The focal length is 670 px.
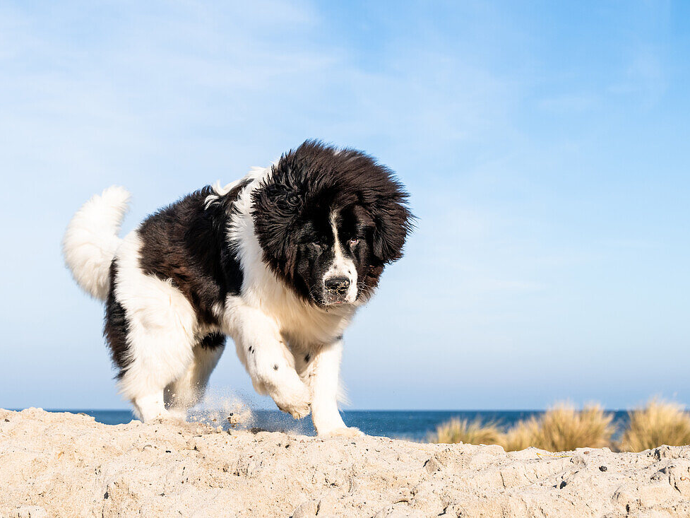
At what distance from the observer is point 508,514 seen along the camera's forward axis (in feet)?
9.98

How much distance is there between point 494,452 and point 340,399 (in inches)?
67.8

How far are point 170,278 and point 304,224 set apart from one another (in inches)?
61.3

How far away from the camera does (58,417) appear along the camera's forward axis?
19.3 feet

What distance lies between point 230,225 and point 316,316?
100 centimetres

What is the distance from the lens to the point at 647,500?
3.06m

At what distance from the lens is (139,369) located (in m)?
5.74

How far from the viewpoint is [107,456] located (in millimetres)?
4284

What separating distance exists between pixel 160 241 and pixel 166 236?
65 millimetres

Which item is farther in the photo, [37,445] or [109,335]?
[109,335]

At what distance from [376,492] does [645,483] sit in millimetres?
1289

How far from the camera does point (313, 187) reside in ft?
15.8

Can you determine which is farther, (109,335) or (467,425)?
(467,425)

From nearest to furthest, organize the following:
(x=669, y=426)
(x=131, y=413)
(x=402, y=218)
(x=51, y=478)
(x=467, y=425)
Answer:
1. (x=51, y=478)
2. (x=402, y=218)
3. (x=131, y=413)
4. (x=669, y=426)
5. (x=467, y=425)

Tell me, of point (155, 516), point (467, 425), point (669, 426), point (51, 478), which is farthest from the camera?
point (467, 425)

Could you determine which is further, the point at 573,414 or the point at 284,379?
the point at 573,414

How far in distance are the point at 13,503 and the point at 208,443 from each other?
117 centimetres

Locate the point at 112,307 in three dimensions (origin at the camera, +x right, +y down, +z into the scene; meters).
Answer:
(-2.07, 0.43, 5.96)

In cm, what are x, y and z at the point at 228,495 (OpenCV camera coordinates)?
(-62, 126, 357)

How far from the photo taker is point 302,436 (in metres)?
4.65

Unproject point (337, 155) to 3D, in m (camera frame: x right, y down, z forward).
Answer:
(-0.06, -0.80, 5.17)

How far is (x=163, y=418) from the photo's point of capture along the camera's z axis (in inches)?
220

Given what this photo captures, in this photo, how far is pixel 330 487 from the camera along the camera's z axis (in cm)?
356
